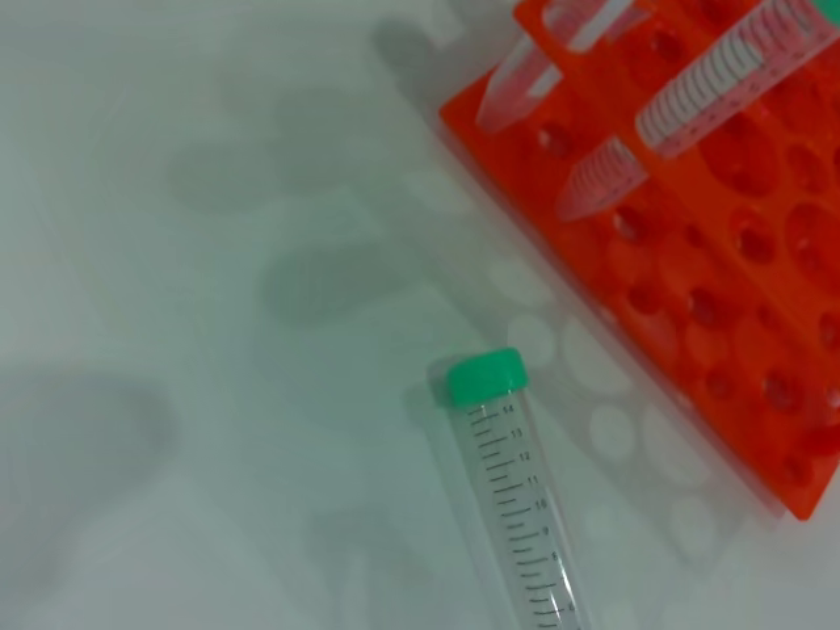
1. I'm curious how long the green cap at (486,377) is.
About 21mm
